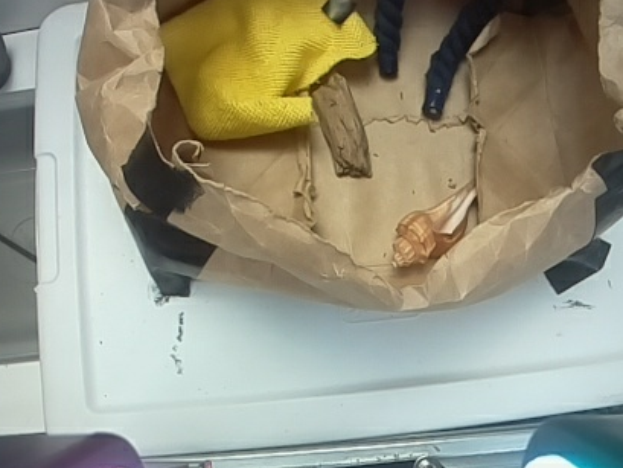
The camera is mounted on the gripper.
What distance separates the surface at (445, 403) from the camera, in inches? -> Measured from the camera, the surface at (445, 403) is 11.0 in away.
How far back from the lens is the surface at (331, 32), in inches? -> From the lens, the surface at (331, 32) is about 11.7 in away.
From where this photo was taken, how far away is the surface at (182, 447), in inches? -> From where the picture was taken, the surface at (182, 447) is about 11.2 in away.
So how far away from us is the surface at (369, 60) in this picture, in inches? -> The surface at (369, 60) sits 12.6 in from the camera.
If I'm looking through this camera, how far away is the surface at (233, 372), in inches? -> The image puts the surface at (233, 372) at a depth of 11.5 in.
